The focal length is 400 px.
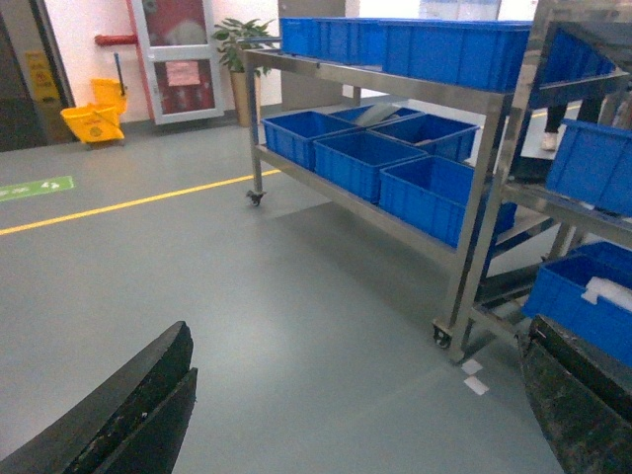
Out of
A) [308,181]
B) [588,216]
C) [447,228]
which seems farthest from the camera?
[308,181]

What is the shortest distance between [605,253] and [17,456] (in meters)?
1.57

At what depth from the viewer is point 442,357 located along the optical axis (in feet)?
4.68

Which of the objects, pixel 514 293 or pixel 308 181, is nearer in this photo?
pixel 514 293

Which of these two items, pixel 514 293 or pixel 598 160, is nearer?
pixel 598 160

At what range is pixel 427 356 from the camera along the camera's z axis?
1429mm

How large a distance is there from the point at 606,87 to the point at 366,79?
783 millimetres

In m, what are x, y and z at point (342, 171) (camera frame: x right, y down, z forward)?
(0.076, -0.325, 1.730)

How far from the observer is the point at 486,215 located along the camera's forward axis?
43.44 inches

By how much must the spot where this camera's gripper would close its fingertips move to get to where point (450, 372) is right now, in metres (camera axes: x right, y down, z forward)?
(0.425, 0.413, 1.267)

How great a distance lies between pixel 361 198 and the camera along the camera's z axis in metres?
1.67

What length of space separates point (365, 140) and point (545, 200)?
1.16 metres

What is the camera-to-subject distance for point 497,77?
1034 millimetres

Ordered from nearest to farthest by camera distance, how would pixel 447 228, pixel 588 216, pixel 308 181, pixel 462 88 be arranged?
pixel 588 216 → pixel 462 88 → pixel 447 228 → pixel 308 181

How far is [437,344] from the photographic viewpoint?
1467 mm

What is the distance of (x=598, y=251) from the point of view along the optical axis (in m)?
1.31

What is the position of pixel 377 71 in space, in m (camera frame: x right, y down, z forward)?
(0.183, -0.602, 1.367)

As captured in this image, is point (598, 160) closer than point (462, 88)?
Yes

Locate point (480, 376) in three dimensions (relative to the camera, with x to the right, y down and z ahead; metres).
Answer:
(0.533, 0.447, 1.358)

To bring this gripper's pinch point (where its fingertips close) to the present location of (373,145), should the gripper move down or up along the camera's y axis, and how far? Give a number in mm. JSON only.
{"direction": "up", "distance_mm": 518}

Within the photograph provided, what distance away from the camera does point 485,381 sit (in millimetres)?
1337

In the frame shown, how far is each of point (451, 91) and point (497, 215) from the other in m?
0.37

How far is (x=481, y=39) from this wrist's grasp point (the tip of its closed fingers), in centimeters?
116.4

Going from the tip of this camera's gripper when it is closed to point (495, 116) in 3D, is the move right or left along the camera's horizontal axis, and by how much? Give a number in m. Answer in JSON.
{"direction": "right", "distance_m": 0.431}

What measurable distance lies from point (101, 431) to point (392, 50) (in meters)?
1.42

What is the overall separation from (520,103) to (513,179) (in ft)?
0.63

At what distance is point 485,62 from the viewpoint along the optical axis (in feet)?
3.43
